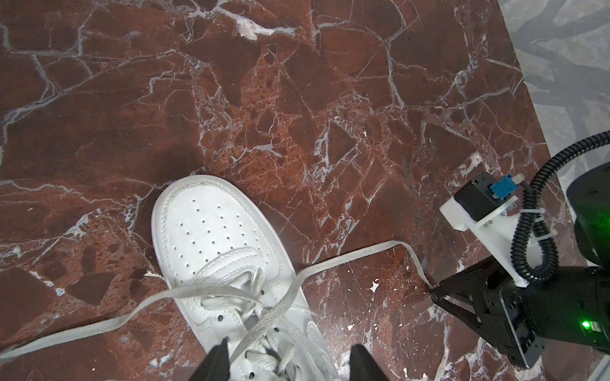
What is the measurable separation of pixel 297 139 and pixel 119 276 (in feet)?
0.666

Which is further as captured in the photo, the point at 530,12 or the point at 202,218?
the point at 530,12

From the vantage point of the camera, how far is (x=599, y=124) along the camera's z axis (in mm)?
486

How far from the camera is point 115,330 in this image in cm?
20.4

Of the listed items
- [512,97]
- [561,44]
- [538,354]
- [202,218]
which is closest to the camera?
[202,218]

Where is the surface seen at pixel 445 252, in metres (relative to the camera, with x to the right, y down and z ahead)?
(0.181, 0.076, 0.360)

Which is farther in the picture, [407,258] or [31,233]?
[407,258]

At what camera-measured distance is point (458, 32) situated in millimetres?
426

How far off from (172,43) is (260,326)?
0.809ft

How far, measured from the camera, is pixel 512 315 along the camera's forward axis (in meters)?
0.229

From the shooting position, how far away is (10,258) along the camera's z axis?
0.605ft

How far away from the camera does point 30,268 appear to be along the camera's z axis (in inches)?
7.42

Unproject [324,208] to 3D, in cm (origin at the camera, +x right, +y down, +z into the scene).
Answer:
(2.1, 1.9, 29.7)

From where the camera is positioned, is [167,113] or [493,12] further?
[493,12]

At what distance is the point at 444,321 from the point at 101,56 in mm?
450

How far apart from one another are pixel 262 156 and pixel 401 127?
0.619ft

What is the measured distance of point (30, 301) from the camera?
0.608 ft

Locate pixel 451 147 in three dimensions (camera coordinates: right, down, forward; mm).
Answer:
(200, -54, 390)

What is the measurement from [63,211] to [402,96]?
1.236 feet

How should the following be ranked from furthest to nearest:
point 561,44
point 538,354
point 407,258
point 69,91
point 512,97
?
point 561,44 > point 512,97 > point 407,258 > point 538,354 > point 69,91

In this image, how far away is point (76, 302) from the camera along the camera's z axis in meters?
0.196

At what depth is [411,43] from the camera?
15.12 inches

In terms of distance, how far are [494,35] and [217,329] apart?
0.557 metres
